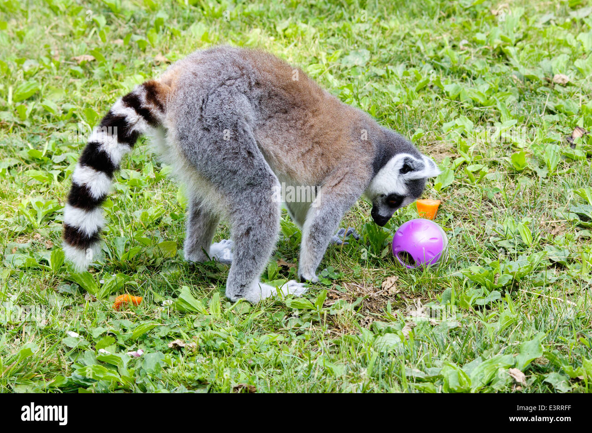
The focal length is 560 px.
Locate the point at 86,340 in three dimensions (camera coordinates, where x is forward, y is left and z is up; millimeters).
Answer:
(3367, 1262, -747)

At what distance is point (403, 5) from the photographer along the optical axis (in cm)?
740

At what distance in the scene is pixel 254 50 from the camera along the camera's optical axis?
411cm

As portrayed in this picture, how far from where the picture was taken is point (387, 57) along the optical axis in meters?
6.60

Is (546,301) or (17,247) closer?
(546,301)

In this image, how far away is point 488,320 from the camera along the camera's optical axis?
11.2 feet

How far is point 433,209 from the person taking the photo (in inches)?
184

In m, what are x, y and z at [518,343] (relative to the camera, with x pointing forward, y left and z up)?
(3.09, -1.23, -0.70)

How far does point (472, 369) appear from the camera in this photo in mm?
2932

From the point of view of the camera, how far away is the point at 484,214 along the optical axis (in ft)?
15.3

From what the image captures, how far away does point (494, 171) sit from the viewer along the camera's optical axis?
5.12 m

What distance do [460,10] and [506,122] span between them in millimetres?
2580

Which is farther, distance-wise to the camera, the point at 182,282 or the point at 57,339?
the point at 182,282

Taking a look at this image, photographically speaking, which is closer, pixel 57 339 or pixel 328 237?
pixel 57 339

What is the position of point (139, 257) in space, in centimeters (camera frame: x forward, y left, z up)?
(429, 120, -32)

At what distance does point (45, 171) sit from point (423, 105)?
3.81 metres

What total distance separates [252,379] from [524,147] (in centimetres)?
364

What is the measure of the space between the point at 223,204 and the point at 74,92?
347cm

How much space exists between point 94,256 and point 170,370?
0.98 meters

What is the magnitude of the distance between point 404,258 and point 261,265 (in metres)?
1.08

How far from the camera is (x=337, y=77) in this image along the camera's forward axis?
641 centimetres
